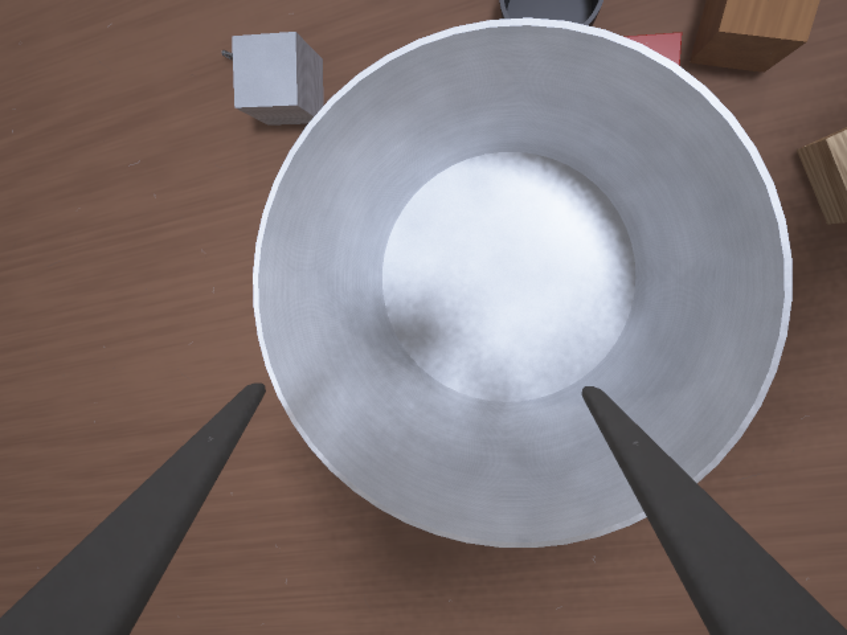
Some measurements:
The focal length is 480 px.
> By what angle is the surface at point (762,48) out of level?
About 90°.
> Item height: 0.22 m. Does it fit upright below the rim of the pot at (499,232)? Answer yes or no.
No.
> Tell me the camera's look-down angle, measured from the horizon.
About 77°.
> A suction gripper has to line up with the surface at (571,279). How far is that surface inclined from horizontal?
About 0°.
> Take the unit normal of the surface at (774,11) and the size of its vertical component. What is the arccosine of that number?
About 0°.
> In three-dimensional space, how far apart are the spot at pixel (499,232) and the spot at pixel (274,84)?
About 0.16 m.
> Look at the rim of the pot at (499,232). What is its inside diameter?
About 0.19 m.
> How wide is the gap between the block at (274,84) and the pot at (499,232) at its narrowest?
About 0.07 m.
